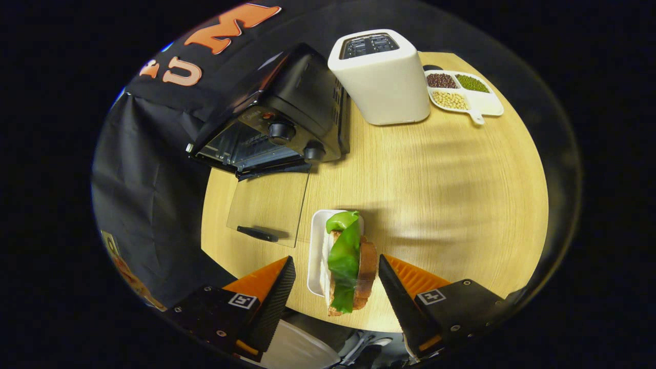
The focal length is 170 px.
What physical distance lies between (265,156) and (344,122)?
0.671 feet

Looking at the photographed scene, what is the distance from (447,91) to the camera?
0.222m

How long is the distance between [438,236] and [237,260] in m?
0.538

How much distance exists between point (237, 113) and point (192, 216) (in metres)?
0.972

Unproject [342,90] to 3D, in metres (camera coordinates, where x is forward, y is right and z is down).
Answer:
(0.317, 0.020, -0.261)

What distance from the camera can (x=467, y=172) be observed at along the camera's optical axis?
0.206 metres

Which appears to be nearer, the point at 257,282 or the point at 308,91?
the point at 257,282

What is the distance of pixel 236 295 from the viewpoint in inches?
2.53

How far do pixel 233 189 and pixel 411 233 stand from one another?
0.522 metres

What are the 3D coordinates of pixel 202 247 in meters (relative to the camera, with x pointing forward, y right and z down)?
(0.590, -0.637, 0.313)

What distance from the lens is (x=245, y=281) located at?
90 millimetres

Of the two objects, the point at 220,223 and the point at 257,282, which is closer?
the point at 257,282

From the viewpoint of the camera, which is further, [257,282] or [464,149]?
[464,149]

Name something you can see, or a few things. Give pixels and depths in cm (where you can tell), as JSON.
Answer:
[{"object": "white slot toaster", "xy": [382, 77], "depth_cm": 15.8}, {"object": "round wooden table", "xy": [435, 195], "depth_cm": 22.8}, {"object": "black toaster oven", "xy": [287, 122], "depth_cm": 18.7}, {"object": "white divided dish", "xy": [464, 93]}, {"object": "small white tray", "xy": [318, 246], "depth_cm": 26.4}, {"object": "sandwich", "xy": [348, 264]}]

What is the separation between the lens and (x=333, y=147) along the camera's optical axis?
0.856 ft

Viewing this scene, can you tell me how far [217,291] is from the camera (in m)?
0.063

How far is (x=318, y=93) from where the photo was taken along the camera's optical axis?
228 mm

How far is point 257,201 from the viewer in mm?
406
